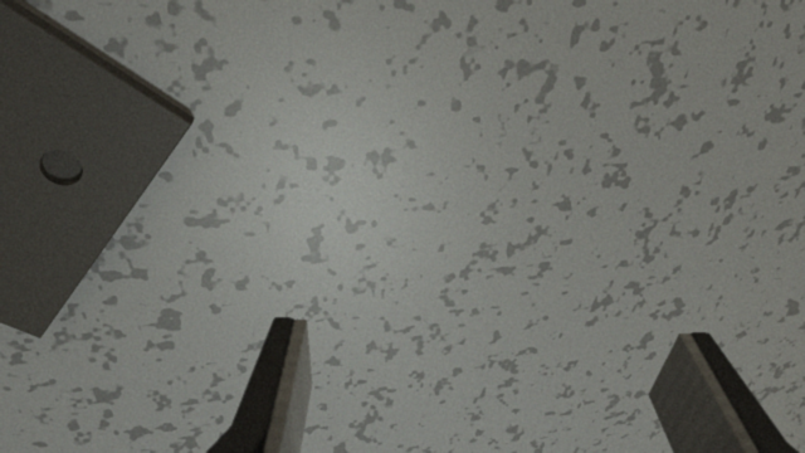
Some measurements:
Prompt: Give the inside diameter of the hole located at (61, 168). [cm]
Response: approx. 1.5 cm

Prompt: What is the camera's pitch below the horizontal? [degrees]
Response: approx. 59°

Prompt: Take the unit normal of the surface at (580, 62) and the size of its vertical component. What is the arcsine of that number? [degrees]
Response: approx. 90°

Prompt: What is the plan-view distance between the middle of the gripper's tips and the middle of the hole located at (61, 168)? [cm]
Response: approx. 12.2 cm

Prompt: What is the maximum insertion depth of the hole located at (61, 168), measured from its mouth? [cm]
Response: approx. 0.4 cm

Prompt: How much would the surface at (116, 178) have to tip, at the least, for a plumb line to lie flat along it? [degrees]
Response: approx. 90°

